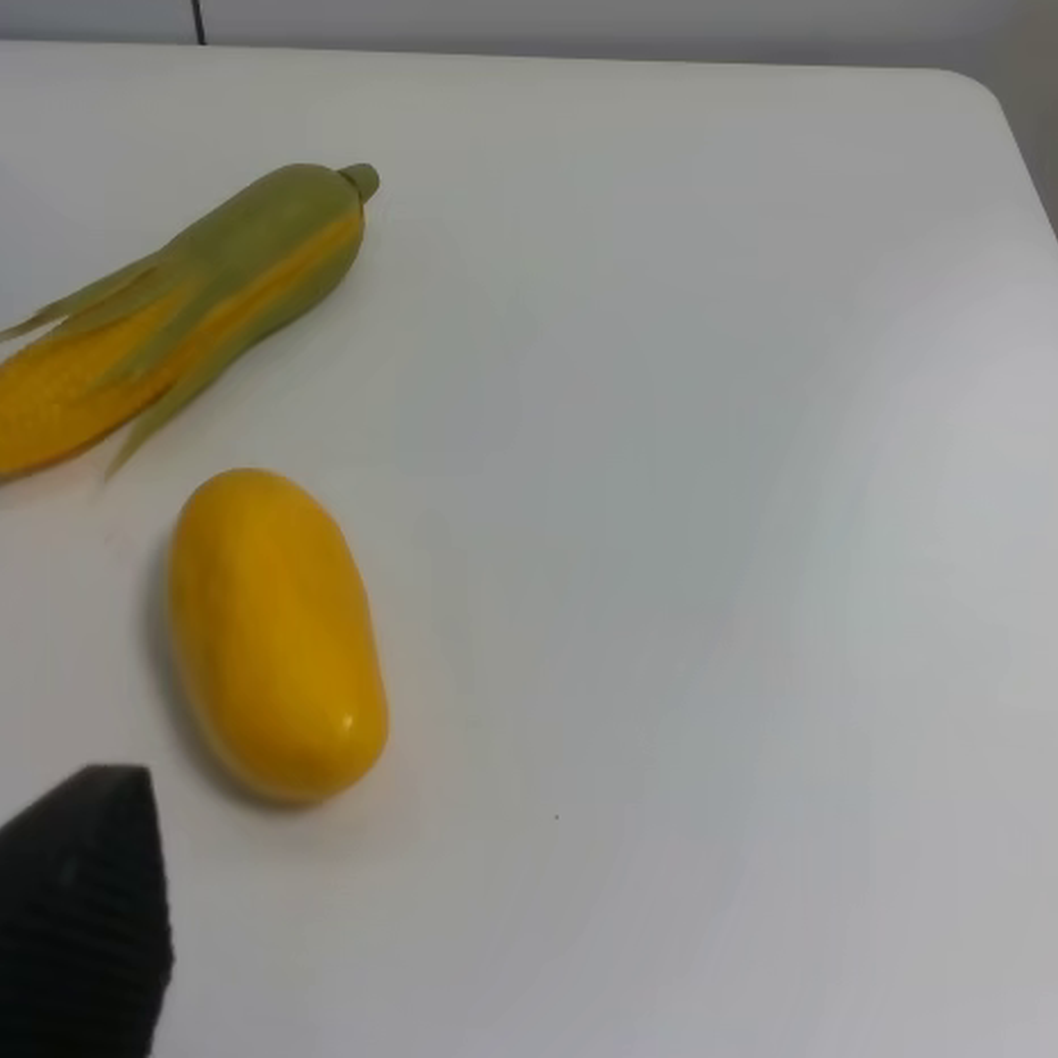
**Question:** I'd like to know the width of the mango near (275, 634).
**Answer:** Around 59 mm, I'd say.

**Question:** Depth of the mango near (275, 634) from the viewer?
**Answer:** It's about 381 mm away.

